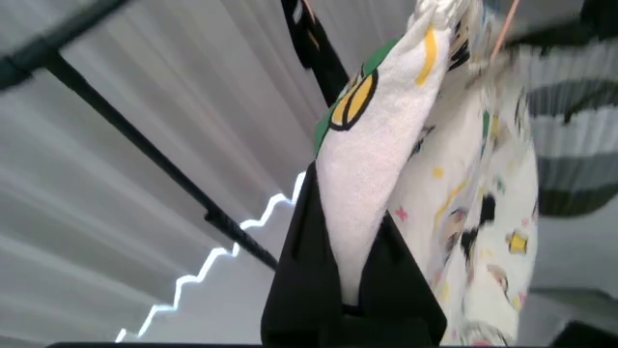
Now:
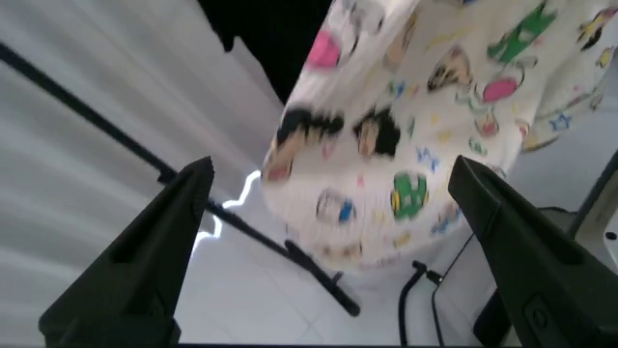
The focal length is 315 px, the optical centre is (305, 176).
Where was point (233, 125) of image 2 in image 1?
[266, 150]
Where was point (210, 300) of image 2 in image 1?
[222, 322]
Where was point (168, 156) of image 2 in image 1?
[200, 174]
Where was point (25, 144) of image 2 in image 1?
[73, 152]
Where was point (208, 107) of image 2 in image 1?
[245, 131]
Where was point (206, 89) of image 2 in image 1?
[246, 114]
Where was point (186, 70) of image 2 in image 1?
[231, 95]
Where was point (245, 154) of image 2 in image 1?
[273, 178]
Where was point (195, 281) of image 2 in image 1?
[209, 300]
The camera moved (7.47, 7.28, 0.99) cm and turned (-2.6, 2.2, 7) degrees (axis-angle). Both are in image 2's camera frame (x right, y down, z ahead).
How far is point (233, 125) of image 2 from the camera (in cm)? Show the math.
Same point in image 1: (266, 150)
Lens distortion: small
With the camera's turn undone = (266, 150) rotated by (2.6, -2.2, -7) degrees = (250, 141)
Shift in x = 250 - 233 = 17 px
Pixels from centre = 250 - 305 = -55 px
Depth = (focal length * move right - pixels from centre * move ahead) / shift = (315 * 7.47 - (-55) * 0.99) / 17 = (2353.05 - (-54.45)) / 17 = 2407.5 / 17 = 141.6 cm
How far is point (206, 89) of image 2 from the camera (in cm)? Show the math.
Same point in image 1: (246, 114)
Lens distortion: small
With the camera's turn undone = (246, 114) rotated by (2.6, -2.2, -7) degrees = (225, 107)
Shift in x = 225 - 206 = 19 px
Pixels from centre = 225 - 305 = -80 px
Depth = (focal length * move right - pixels from centre * move ahead) / shift = (315 * 7.47 - (-80) * 0.99) / 19 = (2353.05 - (-79.2)) / 19 = 2432.25 / 19 = 128.0 cm
